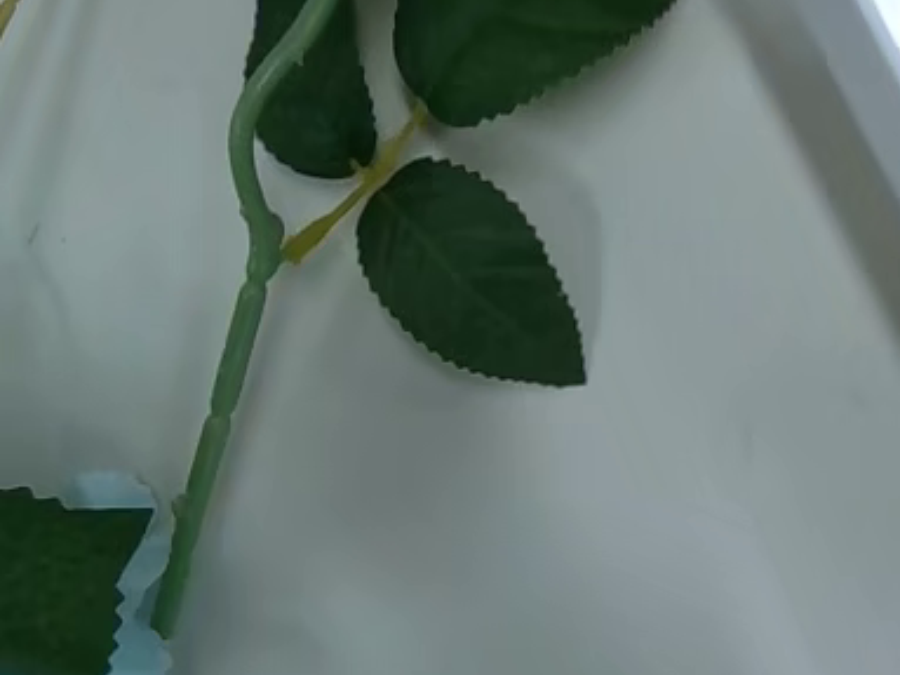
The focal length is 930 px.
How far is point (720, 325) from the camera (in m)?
0.188
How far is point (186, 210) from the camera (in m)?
0.203
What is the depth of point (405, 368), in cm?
20.0
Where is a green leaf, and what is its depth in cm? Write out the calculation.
Position in the image: (452, 262)
Endpoints: (396, 174), (534, 381)
Span in pixels = sqrt((534 - 396)**2 + (381 - 174)**2) = 249 px
Real span ~ 5.2 cm
Depth = focal length * real span / span in pixels = 930 * 5.2 / 249 = 19.4 cm
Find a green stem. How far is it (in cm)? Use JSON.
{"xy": [269, 236], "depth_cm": 19.7}
